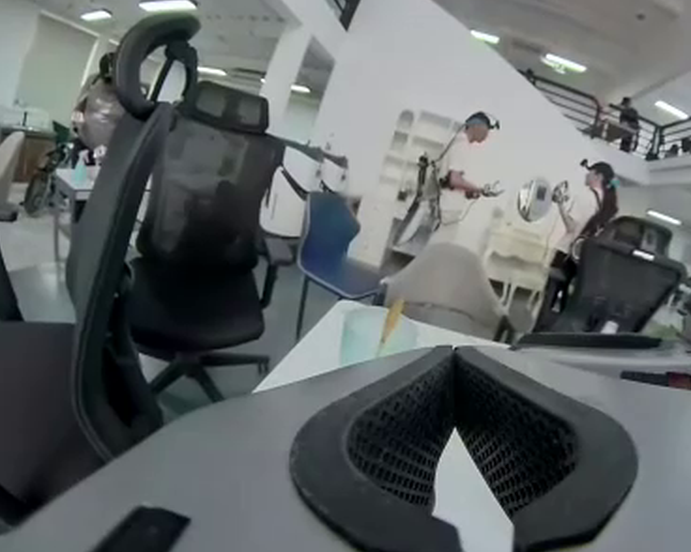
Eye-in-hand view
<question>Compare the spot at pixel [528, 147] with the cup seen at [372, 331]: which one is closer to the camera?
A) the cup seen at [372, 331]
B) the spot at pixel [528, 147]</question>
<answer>A) the cup seen at [372, 331]</answer>
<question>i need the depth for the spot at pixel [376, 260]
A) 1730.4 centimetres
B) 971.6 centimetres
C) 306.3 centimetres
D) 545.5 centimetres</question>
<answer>C) 306.3 centimetres</answer>
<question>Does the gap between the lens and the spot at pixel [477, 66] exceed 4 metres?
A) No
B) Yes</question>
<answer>A) No</answer>
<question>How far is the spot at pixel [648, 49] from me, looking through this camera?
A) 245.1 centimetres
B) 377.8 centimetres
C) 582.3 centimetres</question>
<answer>A) 245.1 centimetres</answer>
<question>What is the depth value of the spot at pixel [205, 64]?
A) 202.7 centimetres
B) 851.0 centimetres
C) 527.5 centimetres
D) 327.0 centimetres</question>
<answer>C) 527.5 centimetres</answer>
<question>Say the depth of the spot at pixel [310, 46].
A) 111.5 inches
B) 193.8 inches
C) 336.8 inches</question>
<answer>A) 111.5 inches</answer>
